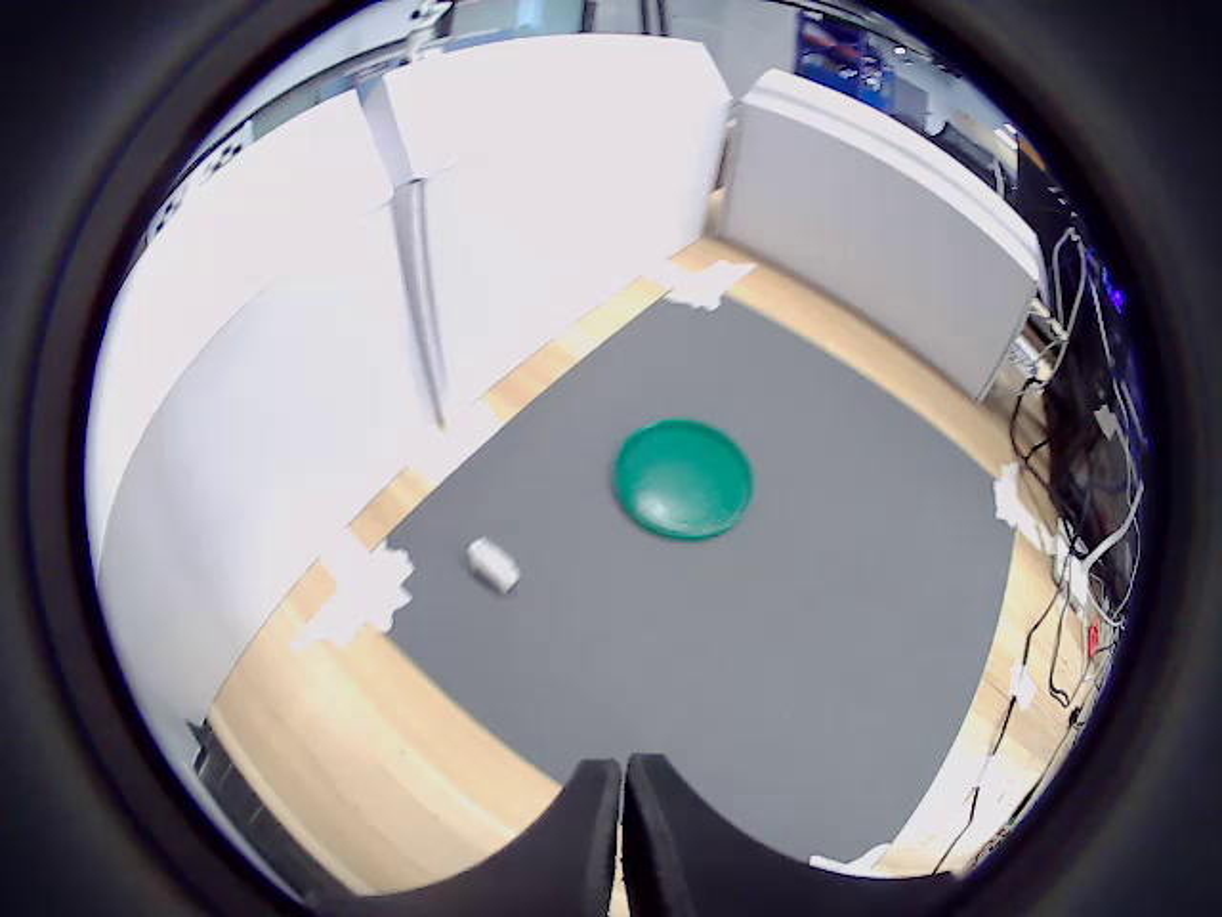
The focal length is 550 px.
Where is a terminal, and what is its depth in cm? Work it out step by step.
Pixel: (493, 566)
Endpoints: (468, 545), (515, 584)
Span in the image = √((515 - 468)² + (584 - 545)²) = 61 px
True span ≈ 3.2 cm
Depth = focal length × true span / span in the image = 550 × 3.2 / 61 = 28.9 cm
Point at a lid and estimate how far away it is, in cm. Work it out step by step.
Pixel: (686, 480)
Endpoints: (615, 480), (755, 480)
Span in the image = 755 - 615 = 140 px
True span ≈ 8.6 cm
Depth = focal length × true span / span in the image = 550 × 8.6 / 140 = 33.8 cm
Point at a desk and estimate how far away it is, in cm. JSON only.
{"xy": [384, 747], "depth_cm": 22.7}
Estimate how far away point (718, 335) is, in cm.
41.7
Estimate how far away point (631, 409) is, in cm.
36.5
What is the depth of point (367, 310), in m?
0.221
